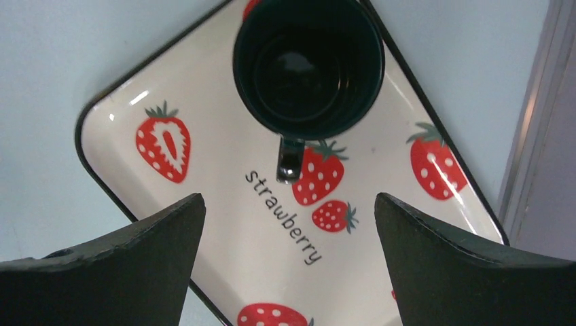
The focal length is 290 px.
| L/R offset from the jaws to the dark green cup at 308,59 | 1.5 centimeters to the right |
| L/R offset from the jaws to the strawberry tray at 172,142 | 10.1 centimeters to the left |
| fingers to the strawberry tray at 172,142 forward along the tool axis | 9.2 centimeters |
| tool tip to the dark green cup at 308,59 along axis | 13.8 centimeters |
